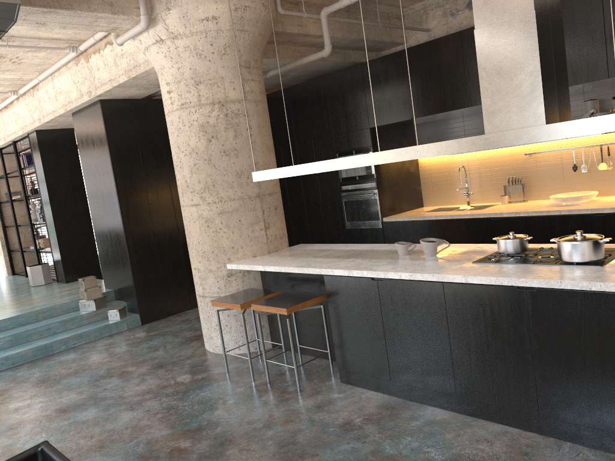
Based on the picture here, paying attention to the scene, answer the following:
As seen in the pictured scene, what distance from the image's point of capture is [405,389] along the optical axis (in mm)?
3834

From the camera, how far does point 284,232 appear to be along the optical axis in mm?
5675

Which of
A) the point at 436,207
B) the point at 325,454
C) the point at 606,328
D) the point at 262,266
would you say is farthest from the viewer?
the point at 436,207

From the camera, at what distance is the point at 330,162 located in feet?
13.9

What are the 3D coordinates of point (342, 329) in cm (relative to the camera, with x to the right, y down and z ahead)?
(27, 78, 417)

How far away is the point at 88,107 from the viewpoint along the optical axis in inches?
280

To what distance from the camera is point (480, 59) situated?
327cm

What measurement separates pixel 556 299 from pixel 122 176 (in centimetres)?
571

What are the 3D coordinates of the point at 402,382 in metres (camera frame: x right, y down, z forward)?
(0.68, 1.09, 3.82)

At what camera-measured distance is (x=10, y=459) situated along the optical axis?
222 centimetres

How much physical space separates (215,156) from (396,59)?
2.82 metres

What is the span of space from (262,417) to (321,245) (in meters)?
2.08

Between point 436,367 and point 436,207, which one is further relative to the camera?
point 436,207

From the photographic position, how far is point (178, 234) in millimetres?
7578

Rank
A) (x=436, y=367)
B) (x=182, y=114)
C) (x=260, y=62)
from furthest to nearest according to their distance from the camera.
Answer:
(x=260, y=62) > (x=182, y=114) > (x=436, y=367)

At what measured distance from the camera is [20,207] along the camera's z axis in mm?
11424

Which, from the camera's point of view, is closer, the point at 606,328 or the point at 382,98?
the point at 606,328

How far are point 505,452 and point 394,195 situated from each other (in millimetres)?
4748

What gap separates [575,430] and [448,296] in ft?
3.31

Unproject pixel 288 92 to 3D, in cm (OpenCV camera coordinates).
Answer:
(-29, -209, 808)

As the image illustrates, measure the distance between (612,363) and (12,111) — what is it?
9.49 metres

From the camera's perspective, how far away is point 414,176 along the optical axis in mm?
7766

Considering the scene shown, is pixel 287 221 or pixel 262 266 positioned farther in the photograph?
pixel 287 221
